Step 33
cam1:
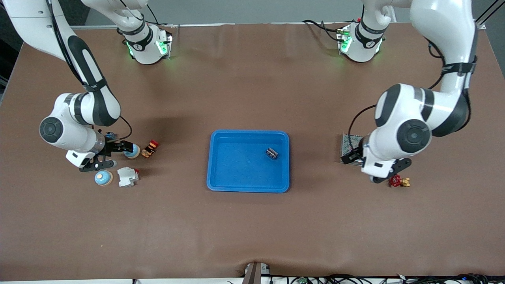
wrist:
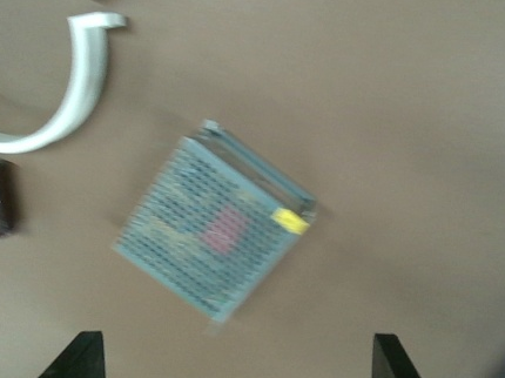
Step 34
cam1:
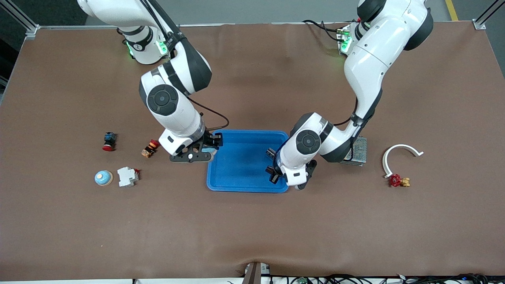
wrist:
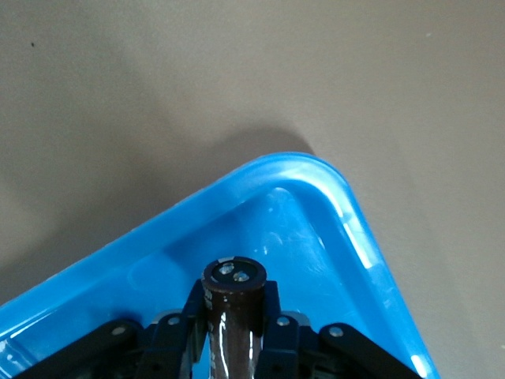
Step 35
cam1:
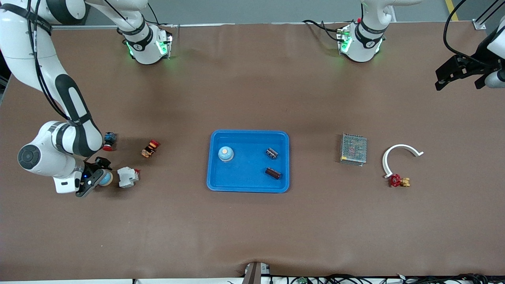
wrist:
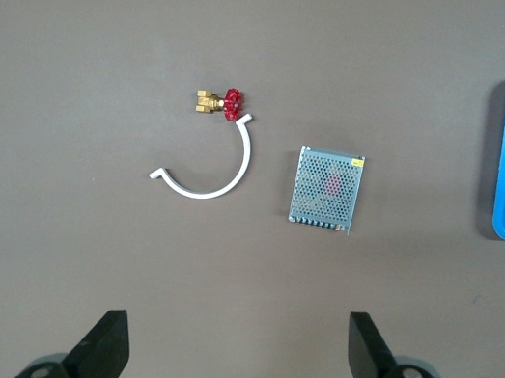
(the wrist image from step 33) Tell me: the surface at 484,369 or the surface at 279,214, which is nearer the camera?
The surface at 279,214
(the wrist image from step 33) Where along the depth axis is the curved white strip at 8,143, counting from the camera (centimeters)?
35.6 centimeters
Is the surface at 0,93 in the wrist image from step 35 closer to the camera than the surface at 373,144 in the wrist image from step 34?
No
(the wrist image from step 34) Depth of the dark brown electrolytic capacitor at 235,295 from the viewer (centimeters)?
12.3 centimeters
